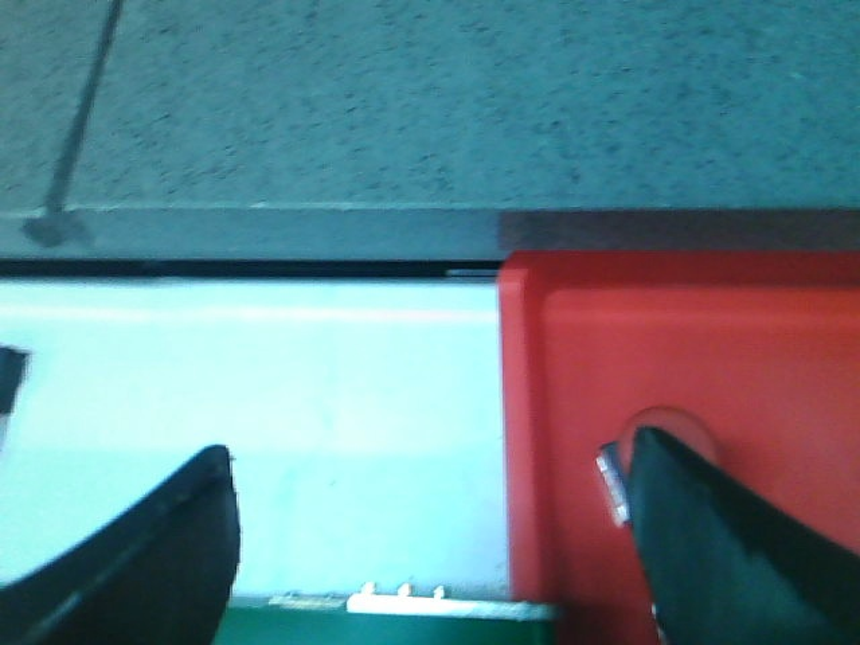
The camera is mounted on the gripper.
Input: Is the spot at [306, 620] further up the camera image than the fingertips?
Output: no
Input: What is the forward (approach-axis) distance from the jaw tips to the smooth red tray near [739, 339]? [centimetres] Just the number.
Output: 22.4
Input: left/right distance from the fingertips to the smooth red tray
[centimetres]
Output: 16.0 right
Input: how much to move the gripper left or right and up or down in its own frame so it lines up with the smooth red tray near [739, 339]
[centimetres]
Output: 16.0 right / 6.8 down
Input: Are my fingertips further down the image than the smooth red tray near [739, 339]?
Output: yes
